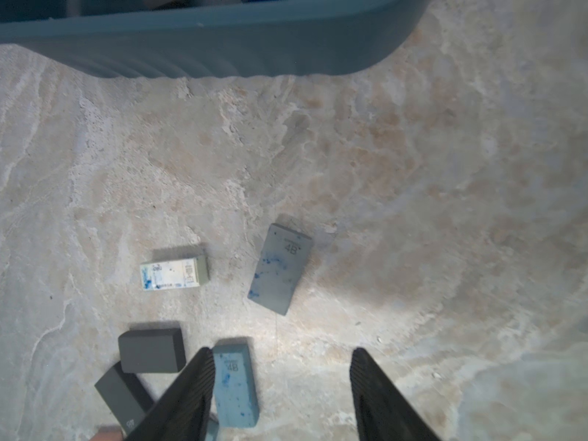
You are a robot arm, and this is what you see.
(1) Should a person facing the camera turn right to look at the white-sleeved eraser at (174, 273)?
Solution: yes
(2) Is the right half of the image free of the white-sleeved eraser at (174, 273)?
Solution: yes
